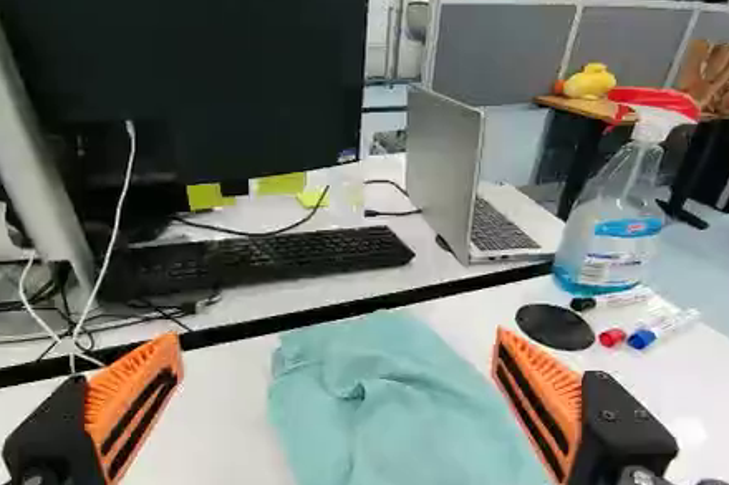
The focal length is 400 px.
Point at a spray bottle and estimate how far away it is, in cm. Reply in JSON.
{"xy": [605, 254], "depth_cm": 51.5}
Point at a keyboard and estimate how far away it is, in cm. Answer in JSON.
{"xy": [159, 270], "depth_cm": 54.8}
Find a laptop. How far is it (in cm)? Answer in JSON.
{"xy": [487, 220], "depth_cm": 70.8}
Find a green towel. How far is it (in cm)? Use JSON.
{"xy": [406, 446], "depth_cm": 32.9}
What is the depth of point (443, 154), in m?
0.63
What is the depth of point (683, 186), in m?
2.57
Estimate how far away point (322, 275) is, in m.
0.60
